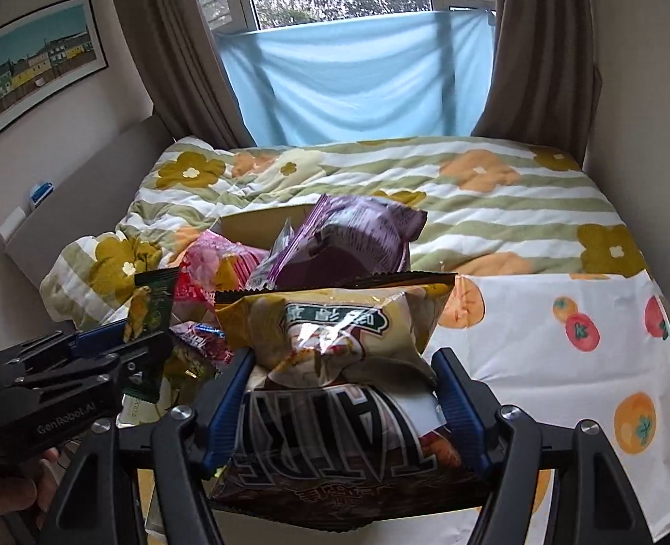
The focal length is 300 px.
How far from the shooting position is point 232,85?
1.24 meters

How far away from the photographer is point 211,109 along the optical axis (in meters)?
1.20

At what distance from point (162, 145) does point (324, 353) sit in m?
1.57

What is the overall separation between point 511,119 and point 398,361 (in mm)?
1349

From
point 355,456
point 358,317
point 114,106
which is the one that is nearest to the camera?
point 355,456

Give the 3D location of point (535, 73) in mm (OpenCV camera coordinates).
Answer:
(850, -861, 847)

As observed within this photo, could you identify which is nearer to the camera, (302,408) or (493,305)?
(302,408)

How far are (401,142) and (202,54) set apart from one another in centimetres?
103.6

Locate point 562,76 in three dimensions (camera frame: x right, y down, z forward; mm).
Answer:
(963, -849, 781)

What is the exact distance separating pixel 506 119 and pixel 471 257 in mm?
836

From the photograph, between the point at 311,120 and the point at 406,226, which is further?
the point at 311,120

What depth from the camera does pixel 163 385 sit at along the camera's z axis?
10.56 inches

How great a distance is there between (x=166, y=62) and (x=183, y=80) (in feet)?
0.50

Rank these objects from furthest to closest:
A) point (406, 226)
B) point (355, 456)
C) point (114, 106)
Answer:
1. point (114, 106)
2. point (406, 226)
3. point (355, 456)

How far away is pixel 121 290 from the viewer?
71.4 cm

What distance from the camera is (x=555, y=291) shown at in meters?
0.33

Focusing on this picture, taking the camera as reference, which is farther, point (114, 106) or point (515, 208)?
point (114, 106)

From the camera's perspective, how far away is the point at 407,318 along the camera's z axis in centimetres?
9.9

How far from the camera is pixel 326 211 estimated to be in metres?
0.26

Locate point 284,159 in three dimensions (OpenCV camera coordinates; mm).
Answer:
(-193, -429, 1077)

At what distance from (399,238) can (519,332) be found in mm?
207

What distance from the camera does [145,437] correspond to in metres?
0.07

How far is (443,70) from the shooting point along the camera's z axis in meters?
1.06
